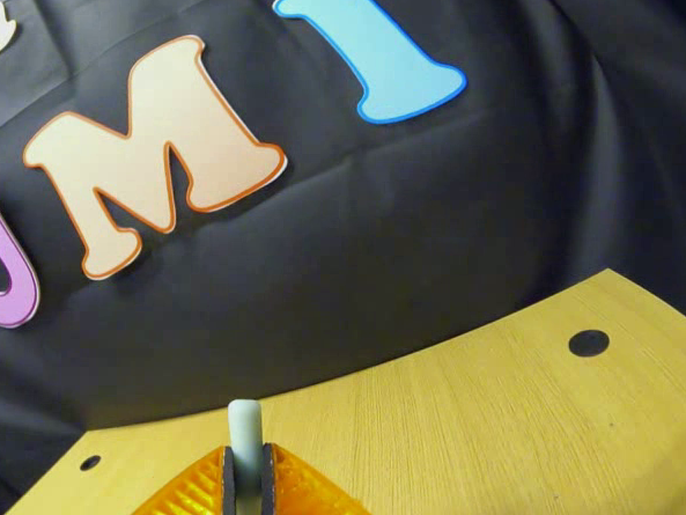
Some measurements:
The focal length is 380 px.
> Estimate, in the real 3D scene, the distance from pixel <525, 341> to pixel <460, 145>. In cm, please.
Straight line: 30.5 centimeters.
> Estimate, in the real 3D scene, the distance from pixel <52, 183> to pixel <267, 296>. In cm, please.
Straight line: 42.1 centimeters.
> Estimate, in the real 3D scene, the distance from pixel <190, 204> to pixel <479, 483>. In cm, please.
Straight line: 51.9 centimeters.
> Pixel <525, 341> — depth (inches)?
The depth is 16.7 inches.
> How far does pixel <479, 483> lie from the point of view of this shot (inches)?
Roughly 10.0 inches from the viewpoint.
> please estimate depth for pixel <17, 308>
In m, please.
I'd estimate 0.468 meters.
